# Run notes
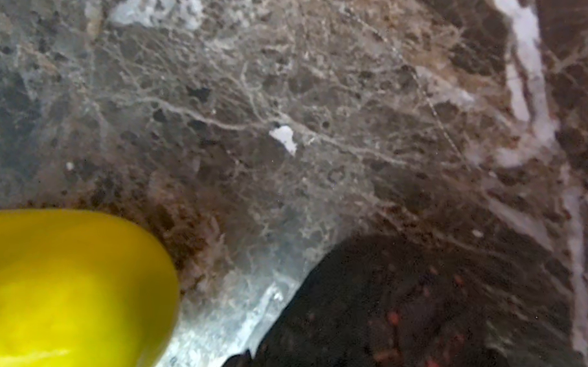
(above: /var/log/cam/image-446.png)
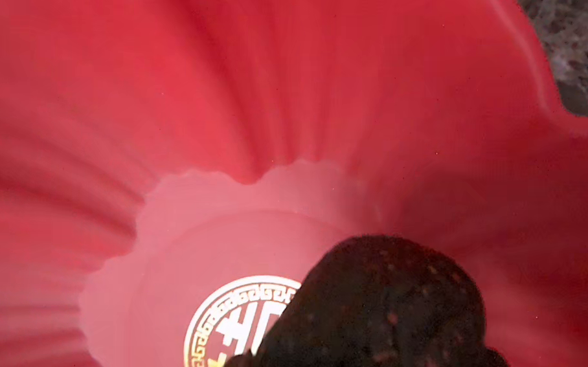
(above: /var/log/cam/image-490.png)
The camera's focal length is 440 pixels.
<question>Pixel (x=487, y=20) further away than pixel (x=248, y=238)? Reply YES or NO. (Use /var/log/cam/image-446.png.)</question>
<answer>NO</answer>
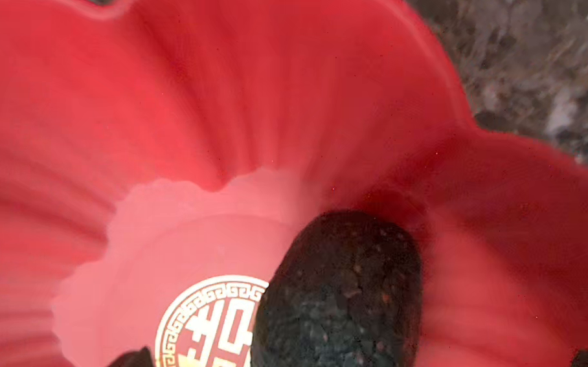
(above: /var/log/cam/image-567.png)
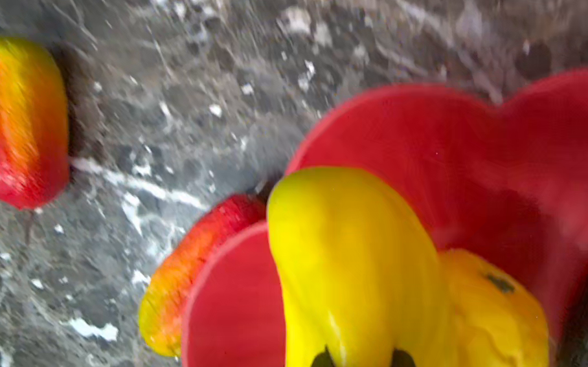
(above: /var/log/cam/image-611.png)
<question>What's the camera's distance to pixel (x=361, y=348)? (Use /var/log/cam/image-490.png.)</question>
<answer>7.3 cm</answer>
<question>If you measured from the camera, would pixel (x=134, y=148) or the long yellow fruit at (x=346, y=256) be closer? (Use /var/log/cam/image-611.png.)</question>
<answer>the long yellow fruit at (x=346, y=256)</answer>
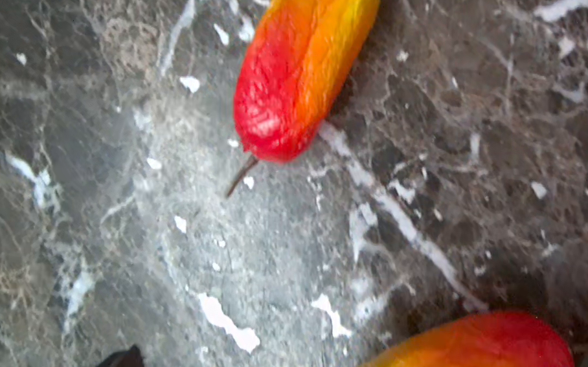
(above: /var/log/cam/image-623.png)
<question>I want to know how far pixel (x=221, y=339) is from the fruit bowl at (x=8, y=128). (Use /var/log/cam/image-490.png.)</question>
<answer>8.4 cm</answer>
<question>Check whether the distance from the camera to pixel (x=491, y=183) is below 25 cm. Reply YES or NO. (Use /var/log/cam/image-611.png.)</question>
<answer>YES</answer>
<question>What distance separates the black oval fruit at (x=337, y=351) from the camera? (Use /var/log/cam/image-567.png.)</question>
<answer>11.2 cm</answer>
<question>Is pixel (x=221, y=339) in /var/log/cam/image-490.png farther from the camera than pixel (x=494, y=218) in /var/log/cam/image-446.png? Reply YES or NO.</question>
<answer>YES</answer>
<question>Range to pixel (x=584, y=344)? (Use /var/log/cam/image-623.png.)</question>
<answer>16.1 cm</answer>
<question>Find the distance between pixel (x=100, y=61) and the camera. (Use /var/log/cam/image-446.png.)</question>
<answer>14.1 cm</answer>
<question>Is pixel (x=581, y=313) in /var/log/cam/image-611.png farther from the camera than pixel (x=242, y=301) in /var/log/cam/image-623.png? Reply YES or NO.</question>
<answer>NO</answer>
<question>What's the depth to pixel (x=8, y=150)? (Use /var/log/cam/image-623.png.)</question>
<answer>20.9 cm</answer>
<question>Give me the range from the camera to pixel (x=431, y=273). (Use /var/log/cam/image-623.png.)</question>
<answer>17.2 cm</answer>
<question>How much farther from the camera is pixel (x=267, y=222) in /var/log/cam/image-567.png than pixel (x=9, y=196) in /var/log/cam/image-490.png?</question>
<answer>2.2 cm</answer>
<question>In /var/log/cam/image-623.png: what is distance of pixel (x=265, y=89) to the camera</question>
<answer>14.3 cm</answer>
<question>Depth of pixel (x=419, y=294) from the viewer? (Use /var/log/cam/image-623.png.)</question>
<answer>17.4 cm</answer>
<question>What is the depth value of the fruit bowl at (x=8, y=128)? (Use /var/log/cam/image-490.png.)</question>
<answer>12.5 cm</answer>
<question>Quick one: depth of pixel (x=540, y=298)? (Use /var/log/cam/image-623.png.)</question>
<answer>16.3 cm</answer>
